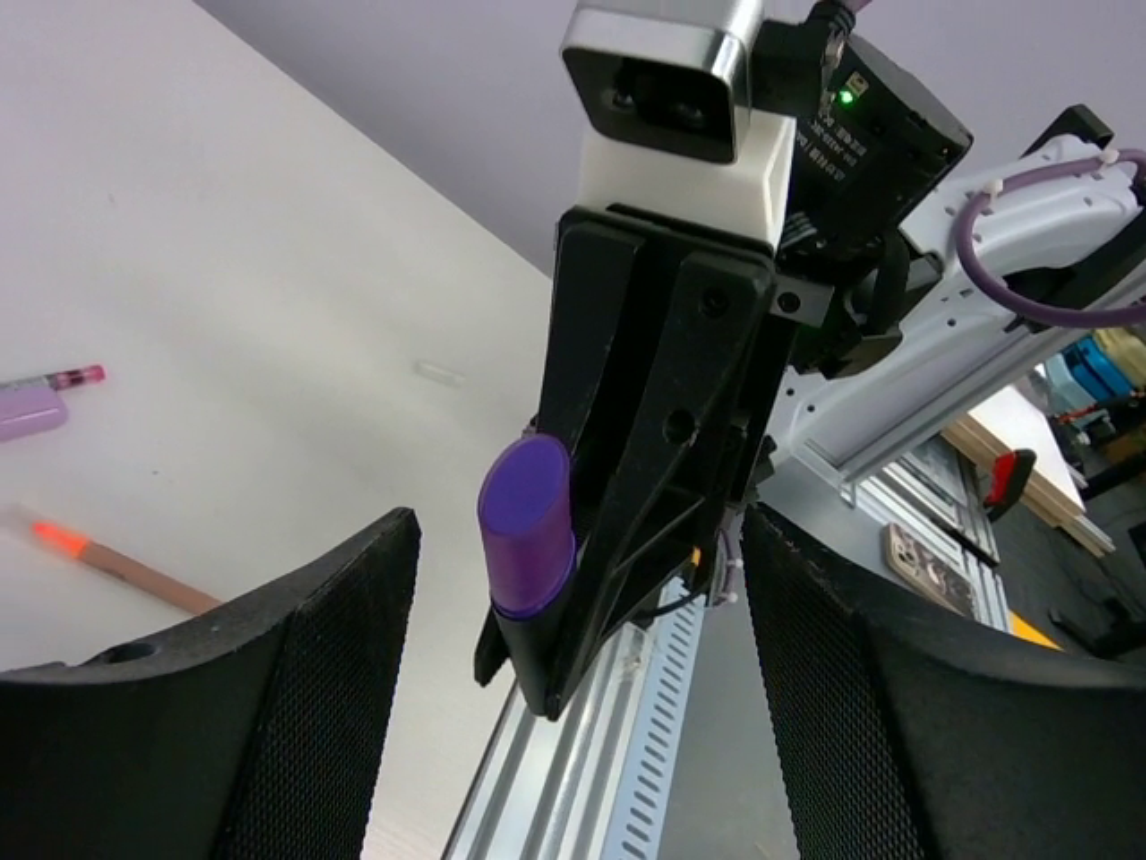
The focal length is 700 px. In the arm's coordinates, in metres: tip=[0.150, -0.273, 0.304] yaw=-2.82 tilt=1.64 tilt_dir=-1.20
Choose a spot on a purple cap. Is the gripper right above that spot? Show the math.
Purple cap: at (523, 502)
Going straight down, the gripper lands at: (575, 520)
Offset right in the picture: about -0.016 m
Offset up in the picture: about -0.007 m, after correcting for the viewing angle (in raw pixels, the point is above the landing spot)
Picture right, in the arm's axes = (cos(yaw), sin(yaw)) = (cos(-2.82), sin(-2.82)) = (-0.949, -0.316)
Picture up, in the arm's axes = (-sin(yaw), cos(yaw)) = (0.316, -0.949)
Move = offset right * picture right + offset up * picture up = -0.016 * (-0.949, -0.316) + (-0.007) * (0.316, -0.949) = (0.013, 0.012) m
New position = tip + move = (0.150, -0.273) + (0.013, 0.012) = (0.163, -0.261) m
Distance to move = sqrt(0.013^2 + 0.012^2) = 0.018 m
Lined up (within 0.02 m)? 0.018 < 0.02, so yes
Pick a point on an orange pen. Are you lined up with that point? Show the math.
Orange pen: at (61, 538)
Going straight down, the gripper lands at: (575, 520)
Offset right in the picture: about -0.136 m
Offset up in the picture: about 0.117 m, after correcting for the viewing angle (in raw pixels, the point is below the landing spot)
Picture right, in the arm's axes = (cos(yaw), sin(yaw)) = (cos(-2.82), sin(-2.82)) = (-0.949, -0.316)
Picture up, in the arm's axes = (-sin(yaw), cos(yaw)) = (0.316, -0.949)
Move = offset right * picture right + offset up * picture up = -0.136 * (-0.949, -0.316) + 0.117 * (0.316, -0.949) = (0.166, -0.068) m
New position = tip + move = (0.150, -0.273) + (0.166, -0.068) = (0.316, -0.341) m
Distance to move = sqrt(0.166^2 + (-0.068)^2) = 0.179 m
Lined up (within 0.02 m)? 0.179 >= 0.02, so no
